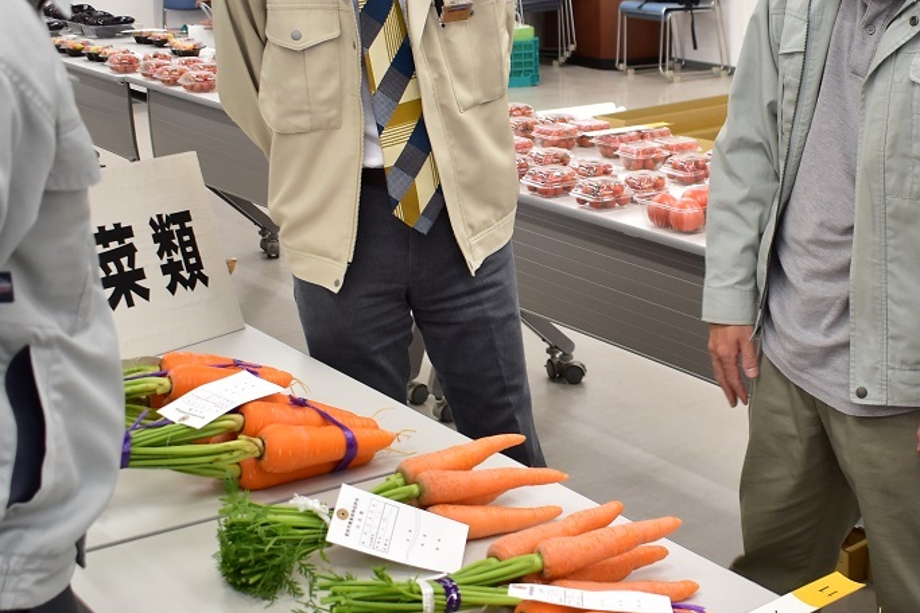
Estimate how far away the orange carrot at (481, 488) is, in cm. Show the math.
Edges: (417, 486), (567, 478)
Physical span ≈ 19.3 cm
Span in pixels = √((567 − 417)² + (486 − 478)²) = 150 px
Focal length ≈ 1360 px
Depth = focal length × physical span ÷ span in pixels = 1360 × 19.3 ÷ 150 = 175.0 cm
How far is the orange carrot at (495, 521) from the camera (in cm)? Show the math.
Edges: (428, 509), (561, 509)
Physical span ≈ 16.7 cm
Span in pixels = 561 − 428 = 133 px
Depth = focal length × physical span ÷ span in pixels = 1360 × 16.7 ÷ 133 = 170.8 cm
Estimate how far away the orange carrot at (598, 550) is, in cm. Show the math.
Edges: (537, 553), (680, 521)
Physical span ≈ 16.7 cm
Span in pixels = √((680 − 537)² + (553 − 521)²) = 147 px
Depth = focal length × physical span ÷ span in pixels = 1360 × 16.7 ÷ 147 = 154.5 cm
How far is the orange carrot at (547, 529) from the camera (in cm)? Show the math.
Edges: (488, 553), (623, 509)
Physical span ≈ 17.1 cm
Span in pixels = √((623 − 488)² + (553 − 509)²) = 142 px
Depth = focal length × physical span ÷ span in pixels = 1360 × 17.1 ÷ 142 = 163.8 cm
